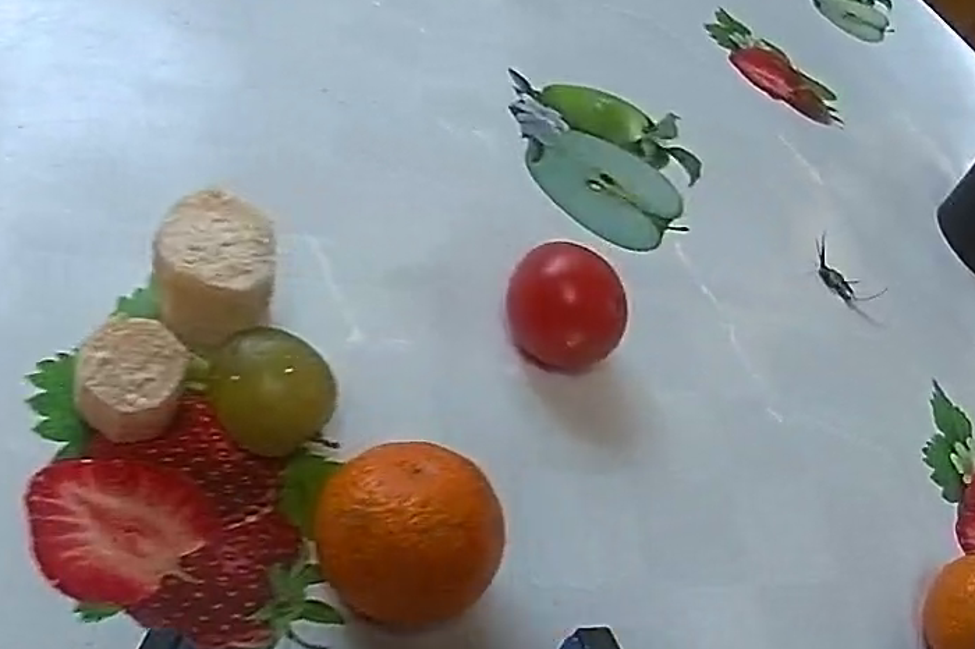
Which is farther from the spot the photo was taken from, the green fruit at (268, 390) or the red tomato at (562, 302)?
The red tomato
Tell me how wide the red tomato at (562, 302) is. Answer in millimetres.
31 millimetres
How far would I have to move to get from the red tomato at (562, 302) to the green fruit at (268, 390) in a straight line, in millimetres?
78 millimetres
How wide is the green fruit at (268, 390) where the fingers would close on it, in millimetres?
24 millimetres
